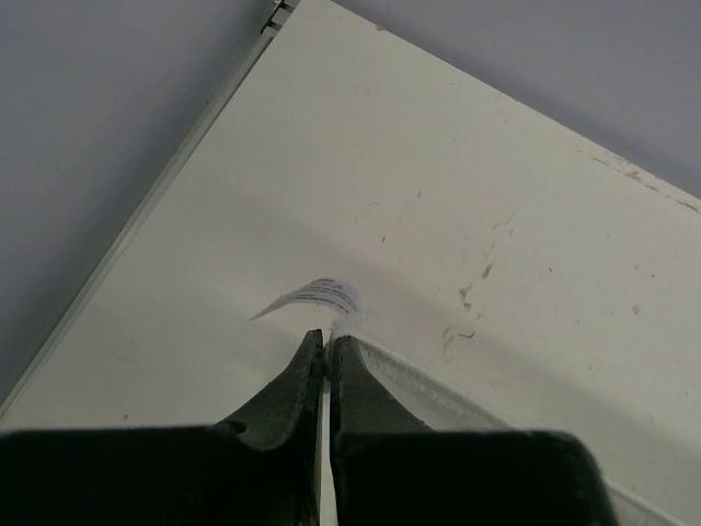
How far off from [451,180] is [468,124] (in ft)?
0.23

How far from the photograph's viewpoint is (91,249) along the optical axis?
0.38 meters

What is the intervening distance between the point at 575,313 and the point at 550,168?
157 millimetres

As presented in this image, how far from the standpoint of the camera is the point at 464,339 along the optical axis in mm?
401

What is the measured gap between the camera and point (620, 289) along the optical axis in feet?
1.43

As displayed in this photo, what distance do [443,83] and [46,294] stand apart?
438mm

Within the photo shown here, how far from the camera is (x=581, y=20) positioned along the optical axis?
376 millimetres

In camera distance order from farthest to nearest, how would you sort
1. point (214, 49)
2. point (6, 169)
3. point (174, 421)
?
1. point (214, 49)
2. point (174, 421)
3. point (6, 169)

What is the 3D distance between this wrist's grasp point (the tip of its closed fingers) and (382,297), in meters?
0.25

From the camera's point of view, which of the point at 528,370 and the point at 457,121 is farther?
the point at 457,121

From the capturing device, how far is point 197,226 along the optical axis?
39.3cm

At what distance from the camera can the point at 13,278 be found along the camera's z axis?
1.078 feet

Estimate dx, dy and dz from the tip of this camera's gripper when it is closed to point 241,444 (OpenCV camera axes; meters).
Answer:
(-0.003, -0.008, -0.109)

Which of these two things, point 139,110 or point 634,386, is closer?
point 139,110

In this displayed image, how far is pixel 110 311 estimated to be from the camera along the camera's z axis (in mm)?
366

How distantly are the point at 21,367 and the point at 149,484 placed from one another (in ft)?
1.44

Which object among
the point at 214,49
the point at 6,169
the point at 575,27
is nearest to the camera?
the point at 6,169

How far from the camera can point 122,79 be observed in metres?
0.33

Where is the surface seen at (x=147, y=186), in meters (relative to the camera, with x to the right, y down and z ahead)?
(-0.204, -0.077, 0.411)

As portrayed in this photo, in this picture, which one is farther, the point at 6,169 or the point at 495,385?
the point at 495,385

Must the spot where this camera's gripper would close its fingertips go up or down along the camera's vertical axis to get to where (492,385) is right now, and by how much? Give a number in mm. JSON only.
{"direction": "down", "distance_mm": 85}

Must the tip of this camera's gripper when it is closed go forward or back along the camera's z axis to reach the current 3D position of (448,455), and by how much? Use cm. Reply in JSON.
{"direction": "back", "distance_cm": 11.6}

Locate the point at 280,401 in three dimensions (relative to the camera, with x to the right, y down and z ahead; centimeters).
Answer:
(-1.6, 2.7, 8.6)

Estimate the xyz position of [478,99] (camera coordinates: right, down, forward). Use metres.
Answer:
(0.132, -0.184, 0.467)

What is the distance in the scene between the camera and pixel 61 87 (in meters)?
0.28

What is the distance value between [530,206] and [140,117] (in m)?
0.39

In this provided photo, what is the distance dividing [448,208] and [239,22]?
300 millimetres
